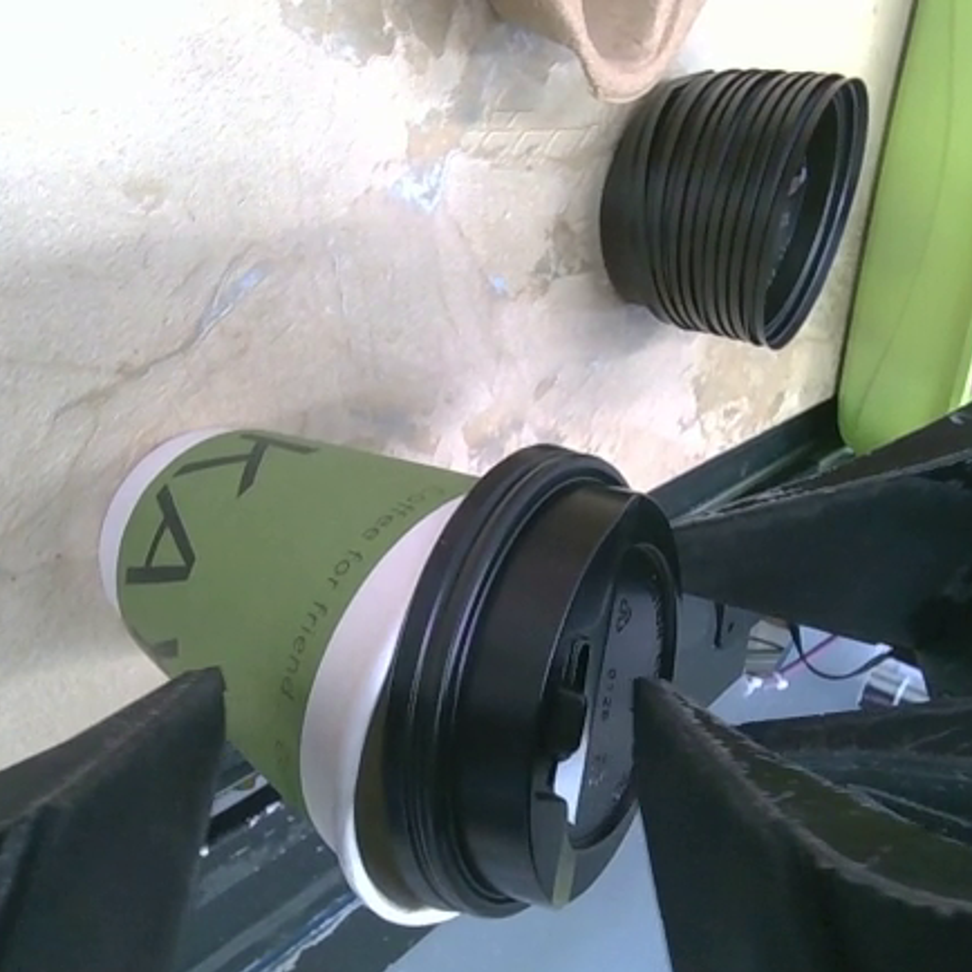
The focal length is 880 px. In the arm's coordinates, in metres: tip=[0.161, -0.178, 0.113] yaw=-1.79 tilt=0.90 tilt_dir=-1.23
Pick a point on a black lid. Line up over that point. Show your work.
Black lid: pixel (545, 599)
Going straight down, the gripper lands at: (425, 688)
Offset right in the image ≈ 0.011 m
Offset up in the image ≈ 0.020 m
Image right, in the arm's axes = (cos(yaw), sin(yaw)) = (cos(-1.79), sin(-1.79)) = (-0.217, -0.976)
Image up, in the arm's axes = (-sin(yaw), cos(yaw)) = (0.976, -0.217)
Move = offset right × image right + offset up × image up = 0.011 × (-0.217, -0.976) + 0.020 × (0.976, -0.217) = (0.017, -0.015) m
Goal = tip + move = (0.161, -0.178) + (0.017, -0.015) = (0.178, -0.193) m
Distance to move = √(0.017² + (-0.015)²) = 0.023 m
Lined up before moving (within 0.02 m)? 0.023 ≥ 0.02, so no
